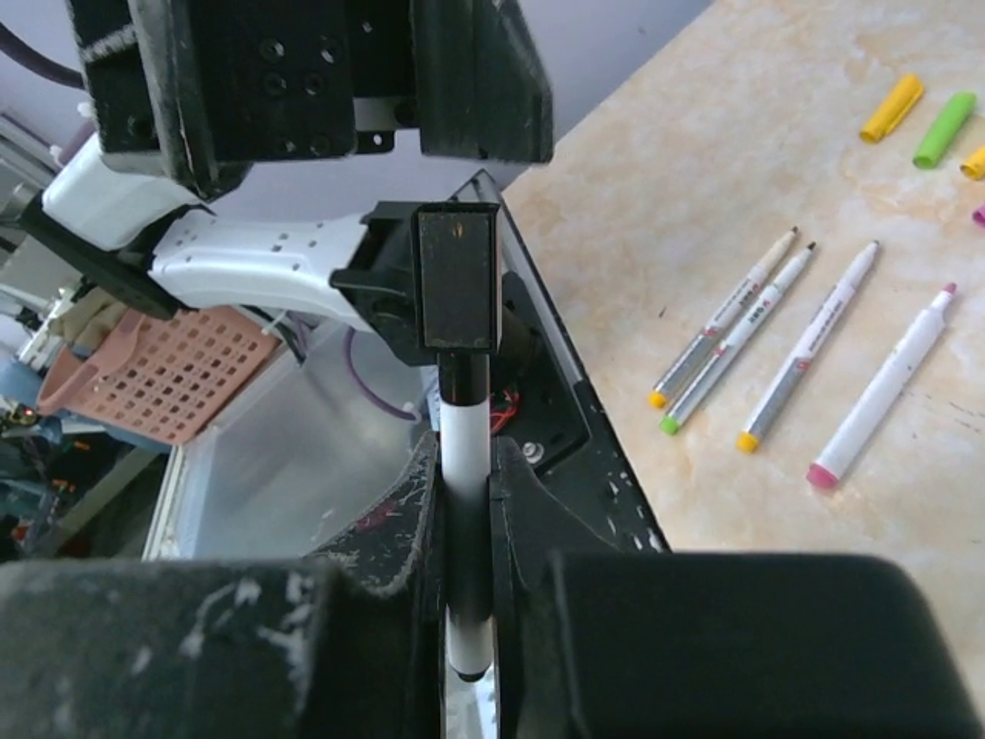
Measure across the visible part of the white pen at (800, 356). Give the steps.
Real size ≈ 12.9 cm
Edge pixels: (744, 450), (872, 240)
Apparent size = sqrt((872 - 744)^2 + (450 - 240)^2) = 246 px
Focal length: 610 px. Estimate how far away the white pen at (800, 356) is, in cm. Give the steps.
Distance = focal length * real size / apparent size = 610 * 12.9 / 246 = 32.0 cm
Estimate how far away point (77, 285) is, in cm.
67.1
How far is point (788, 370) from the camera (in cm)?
29.8
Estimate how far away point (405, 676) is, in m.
0.062
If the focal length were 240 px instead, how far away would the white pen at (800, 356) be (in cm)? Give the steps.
Distance = focal length * real size / apparent size = 240 * 12.9 / 246 = 12.6 cm
